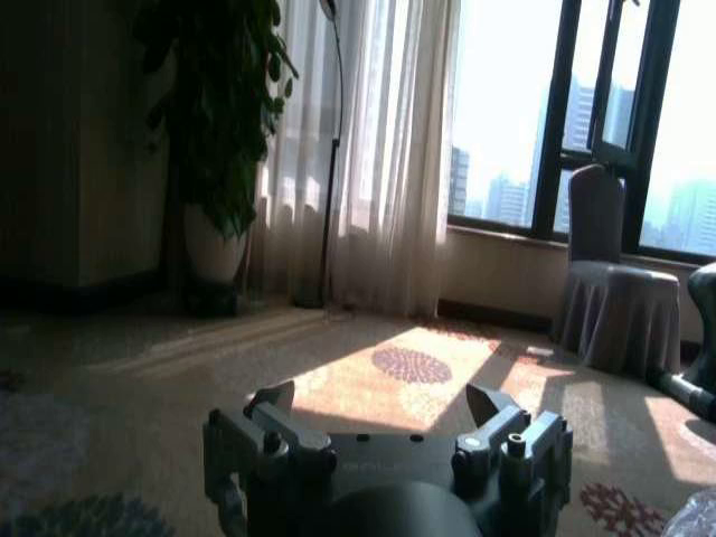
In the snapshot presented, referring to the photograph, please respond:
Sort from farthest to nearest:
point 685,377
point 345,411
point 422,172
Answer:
1. point 422,172
2. point 685,377
3. point 345,411

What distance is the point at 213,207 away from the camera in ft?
5.550

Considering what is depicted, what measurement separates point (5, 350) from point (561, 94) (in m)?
3.102

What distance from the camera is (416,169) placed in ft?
7.779

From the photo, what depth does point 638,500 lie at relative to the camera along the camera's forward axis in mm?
990

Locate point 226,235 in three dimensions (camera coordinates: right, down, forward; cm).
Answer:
(-63.7, -13.1, 170.9)

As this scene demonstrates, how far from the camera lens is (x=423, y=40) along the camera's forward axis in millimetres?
2320

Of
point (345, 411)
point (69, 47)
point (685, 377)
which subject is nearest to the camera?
point (345, 411)

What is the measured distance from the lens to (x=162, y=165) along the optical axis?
2066mm

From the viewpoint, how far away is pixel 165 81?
1.986 metres

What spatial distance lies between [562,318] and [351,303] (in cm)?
135.7

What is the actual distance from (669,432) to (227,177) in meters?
2.021

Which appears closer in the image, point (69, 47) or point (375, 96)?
point (69, 47)

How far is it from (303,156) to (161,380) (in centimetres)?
155.5

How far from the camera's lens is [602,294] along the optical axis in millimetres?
2008

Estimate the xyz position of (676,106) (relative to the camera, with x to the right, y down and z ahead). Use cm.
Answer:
(215.2, -85.0, 247.3)

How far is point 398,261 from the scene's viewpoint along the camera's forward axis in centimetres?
239.8

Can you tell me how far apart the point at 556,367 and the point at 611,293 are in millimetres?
452

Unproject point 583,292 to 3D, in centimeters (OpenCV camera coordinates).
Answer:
(132.1, 9.0, 215.8)

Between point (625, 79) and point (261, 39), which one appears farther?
point (625, 79)

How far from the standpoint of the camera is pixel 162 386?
117.7 cm

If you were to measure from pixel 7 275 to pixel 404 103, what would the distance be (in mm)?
2148

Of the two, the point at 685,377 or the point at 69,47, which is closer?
the point at 69,47
